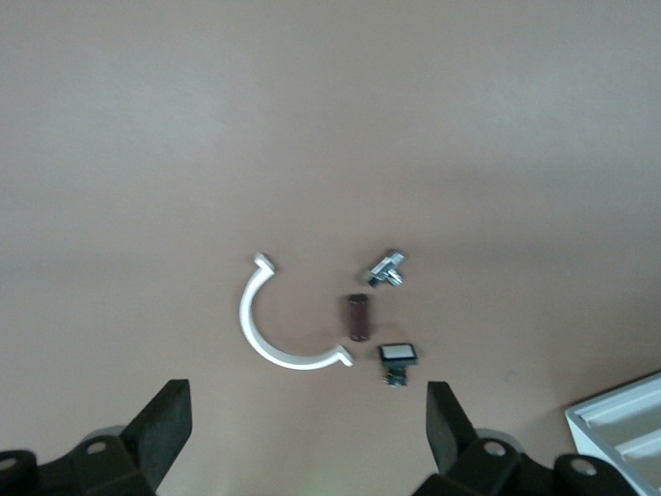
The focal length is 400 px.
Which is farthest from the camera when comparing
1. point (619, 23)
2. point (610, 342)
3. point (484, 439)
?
point (610, 342)

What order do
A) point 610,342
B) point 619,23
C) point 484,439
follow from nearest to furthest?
1. point 484,439
2. point 619,23
3. point 610,342

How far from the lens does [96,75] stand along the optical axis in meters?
0.477

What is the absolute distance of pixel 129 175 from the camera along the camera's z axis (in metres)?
0.508

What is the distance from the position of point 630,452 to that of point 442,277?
0.334 metres

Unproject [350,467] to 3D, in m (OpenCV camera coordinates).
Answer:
(0.027, 0.345, 0.638)

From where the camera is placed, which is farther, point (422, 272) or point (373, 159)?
point (422, 272)

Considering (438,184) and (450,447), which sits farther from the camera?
(438,184)

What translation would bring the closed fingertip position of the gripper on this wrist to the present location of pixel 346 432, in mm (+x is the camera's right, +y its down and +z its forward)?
(30, 217, 456)

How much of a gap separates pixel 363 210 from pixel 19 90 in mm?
443

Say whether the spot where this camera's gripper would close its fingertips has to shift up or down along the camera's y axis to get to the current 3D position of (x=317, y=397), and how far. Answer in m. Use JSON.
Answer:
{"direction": "down", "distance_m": 0.156}

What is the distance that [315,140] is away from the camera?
0.505 metres

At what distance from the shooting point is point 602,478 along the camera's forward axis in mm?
92

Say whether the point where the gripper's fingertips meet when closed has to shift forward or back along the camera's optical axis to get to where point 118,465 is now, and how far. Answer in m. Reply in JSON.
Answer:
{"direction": "back", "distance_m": 0.068}

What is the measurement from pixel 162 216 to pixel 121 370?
0.795 ft

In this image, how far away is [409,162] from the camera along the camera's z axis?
516 millimetres

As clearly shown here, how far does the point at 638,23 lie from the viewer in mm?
481

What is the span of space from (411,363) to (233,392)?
26.5cm

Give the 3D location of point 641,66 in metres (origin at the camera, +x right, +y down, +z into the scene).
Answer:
(0.383, -0.231, 0.494)

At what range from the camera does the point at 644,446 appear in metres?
0.526

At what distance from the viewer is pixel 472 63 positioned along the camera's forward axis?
0.487 m

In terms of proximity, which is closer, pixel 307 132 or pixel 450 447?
pixel 450 447

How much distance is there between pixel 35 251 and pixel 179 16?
357 millimetres

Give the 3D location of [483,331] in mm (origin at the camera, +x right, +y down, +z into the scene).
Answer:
(219, 115, 582)

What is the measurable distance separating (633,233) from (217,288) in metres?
0.582

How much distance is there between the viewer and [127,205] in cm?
51.8

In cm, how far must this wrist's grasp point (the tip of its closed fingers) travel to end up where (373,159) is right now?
39.8
